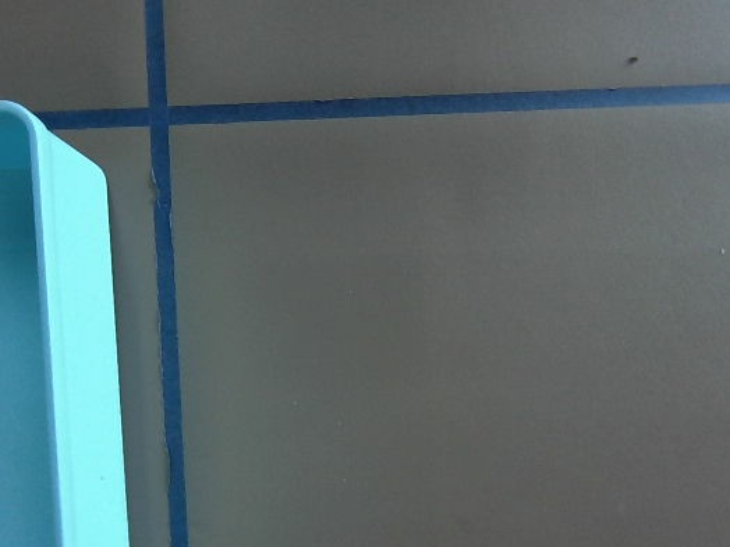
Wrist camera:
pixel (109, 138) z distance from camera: 14 inches
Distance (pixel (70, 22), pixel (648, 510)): 17 inches
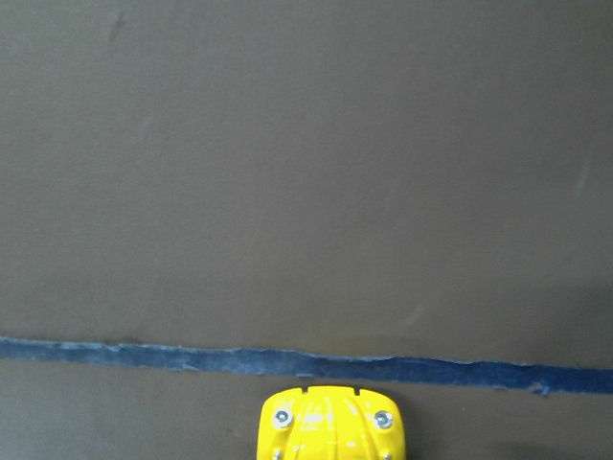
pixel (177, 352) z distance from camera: 6 inches
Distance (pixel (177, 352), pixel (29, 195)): 3 inches
